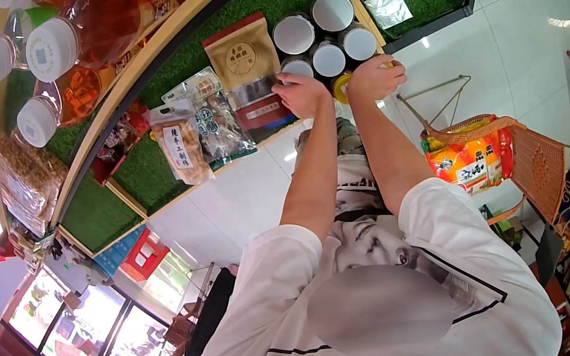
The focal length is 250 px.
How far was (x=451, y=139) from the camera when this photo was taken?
73.9 centimetres

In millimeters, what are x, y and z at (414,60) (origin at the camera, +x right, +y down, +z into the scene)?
(724, -646, 1165)

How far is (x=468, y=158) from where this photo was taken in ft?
2.668

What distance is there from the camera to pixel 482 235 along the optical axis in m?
0.208

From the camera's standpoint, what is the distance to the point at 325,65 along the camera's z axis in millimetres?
497

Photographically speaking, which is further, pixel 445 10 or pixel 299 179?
pixel 445 10

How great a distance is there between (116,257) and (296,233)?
81.95 inches

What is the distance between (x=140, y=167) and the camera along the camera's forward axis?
0.911 metres

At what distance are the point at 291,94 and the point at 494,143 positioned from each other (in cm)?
86.8

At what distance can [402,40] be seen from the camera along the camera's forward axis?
55.4 centimetres

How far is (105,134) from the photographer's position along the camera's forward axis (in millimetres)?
398

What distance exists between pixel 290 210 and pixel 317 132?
16.0cm

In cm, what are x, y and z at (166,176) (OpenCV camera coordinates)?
(-48.3, 0.2, 95.2)

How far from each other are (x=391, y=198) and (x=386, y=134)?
0.104 m

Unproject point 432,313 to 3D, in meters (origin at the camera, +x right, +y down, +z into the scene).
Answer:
(0.137, 0.132, 0.184)

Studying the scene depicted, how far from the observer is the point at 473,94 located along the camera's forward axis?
1.067m

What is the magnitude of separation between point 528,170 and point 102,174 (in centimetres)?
178.2

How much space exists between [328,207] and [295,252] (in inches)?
3.88

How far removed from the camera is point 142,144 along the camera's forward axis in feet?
2.774
